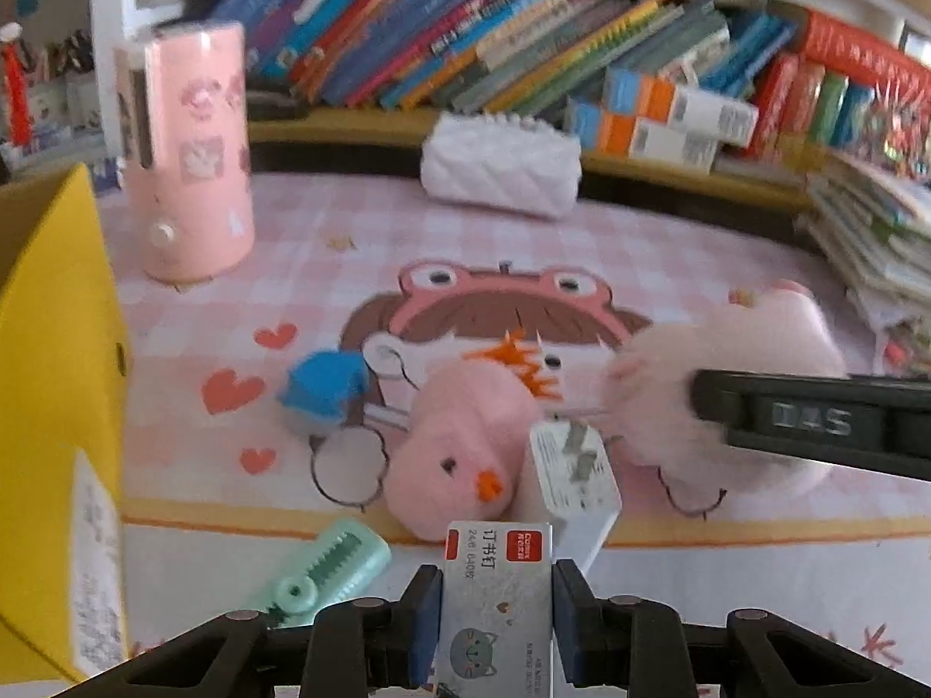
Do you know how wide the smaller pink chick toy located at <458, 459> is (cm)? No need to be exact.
about 4 centimeters
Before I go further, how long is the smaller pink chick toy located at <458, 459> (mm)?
about 73 millimeters
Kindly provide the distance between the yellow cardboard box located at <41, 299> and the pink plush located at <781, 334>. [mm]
about 261 millimeters
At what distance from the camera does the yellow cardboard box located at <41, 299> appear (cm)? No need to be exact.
about 14 centimeters
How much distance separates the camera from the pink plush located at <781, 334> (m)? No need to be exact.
about 0.19 meters
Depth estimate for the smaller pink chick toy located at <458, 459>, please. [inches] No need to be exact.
about 8 inches
